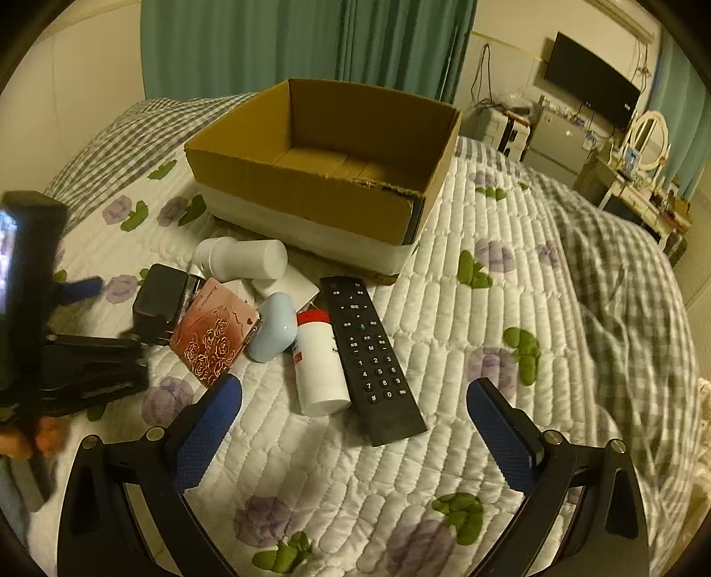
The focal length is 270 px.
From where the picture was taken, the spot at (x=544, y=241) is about 25.6 cm away.
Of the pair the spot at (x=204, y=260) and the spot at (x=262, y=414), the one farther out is the spot at (x=204, y=260).
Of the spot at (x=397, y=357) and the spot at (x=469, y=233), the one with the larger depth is the spot at (x=469, y=233).
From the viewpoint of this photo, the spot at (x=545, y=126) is 106.8 cm away.
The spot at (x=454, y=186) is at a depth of 33.2 cm.
